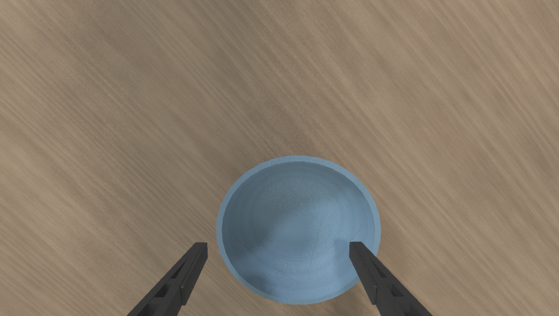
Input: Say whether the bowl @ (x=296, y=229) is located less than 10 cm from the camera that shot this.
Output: no
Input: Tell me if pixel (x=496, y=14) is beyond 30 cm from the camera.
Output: no
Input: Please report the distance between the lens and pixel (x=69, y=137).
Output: The depth is 15.9 cm.
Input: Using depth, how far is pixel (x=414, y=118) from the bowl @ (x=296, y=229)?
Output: Just about 9.2 cm.
